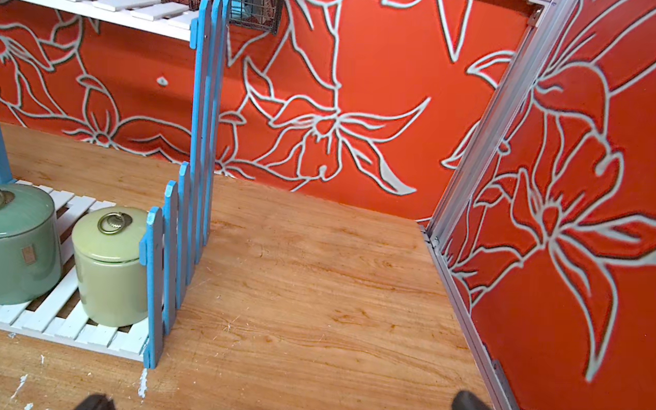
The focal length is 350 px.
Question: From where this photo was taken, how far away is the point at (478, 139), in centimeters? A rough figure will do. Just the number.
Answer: 66

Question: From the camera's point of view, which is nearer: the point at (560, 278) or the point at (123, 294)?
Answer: point at (123, 294)

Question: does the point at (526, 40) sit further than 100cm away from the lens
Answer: No

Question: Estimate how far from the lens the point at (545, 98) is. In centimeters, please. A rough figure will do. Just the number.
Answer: 56

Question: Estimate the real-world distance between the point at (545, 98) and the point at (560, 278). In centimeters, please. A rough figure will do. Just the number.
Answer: 25

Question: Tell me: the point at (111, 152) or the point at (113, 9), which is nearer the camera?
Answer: point at (113, 9)

